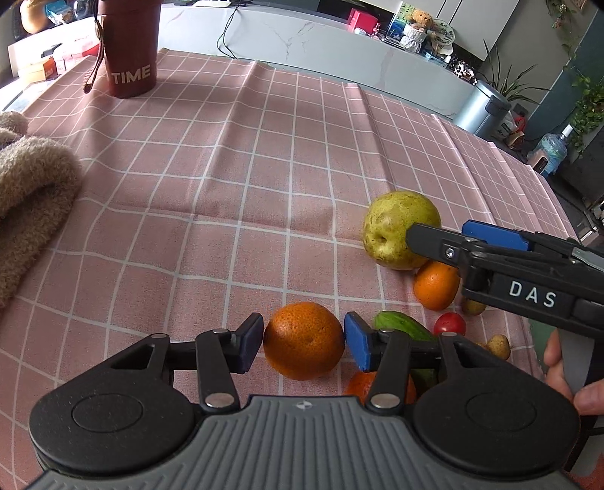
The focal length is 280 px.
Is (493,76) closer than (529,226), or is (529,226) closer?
(529,226)

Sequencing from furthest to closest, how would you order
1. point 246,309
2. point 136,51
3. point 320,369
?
point 136,51, point 246,309, point 320,369

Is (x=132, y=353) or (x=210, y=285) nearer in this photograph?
(x=132, y=353)

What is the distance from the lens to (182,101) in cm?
28.7

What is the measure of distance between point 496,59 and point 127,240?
2.302m

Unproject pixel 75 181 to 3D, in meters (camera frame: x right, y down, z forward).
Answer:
(-0.189, -0.059, 0.172)

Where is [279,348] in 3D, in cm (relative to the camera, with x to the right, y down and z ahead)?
(-1.2, 5.0, 13.8)

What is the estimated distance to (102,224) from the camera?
17.6cm

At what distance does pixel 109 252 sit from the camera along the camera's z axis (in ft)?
0.550

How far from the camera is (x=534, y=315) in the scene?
9.7cm

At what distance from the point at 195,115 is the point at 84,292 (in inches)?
8.82

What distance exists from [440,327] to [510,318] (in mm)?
123

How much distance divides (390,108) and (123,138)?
395 millimetres

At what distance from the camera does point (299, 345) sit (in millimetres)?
136

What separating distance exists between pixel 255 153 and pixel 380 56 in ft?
4.926

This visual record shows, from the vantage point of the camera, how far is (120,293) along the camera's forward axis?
15.7cm

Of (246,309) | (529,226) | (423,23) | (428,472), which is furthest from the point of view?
(423,23)

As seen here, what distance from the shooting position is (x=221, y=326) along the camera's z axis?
17.0cm

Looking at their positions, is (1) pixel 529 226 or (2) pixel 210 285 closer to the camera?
(2) pixel 210 285

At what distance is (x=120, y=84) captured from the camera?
0.252m

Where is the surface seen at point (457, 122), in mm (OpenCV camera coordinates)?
(923, -777, 1377)

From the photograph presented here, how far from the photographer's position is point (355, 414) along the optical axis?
53mm
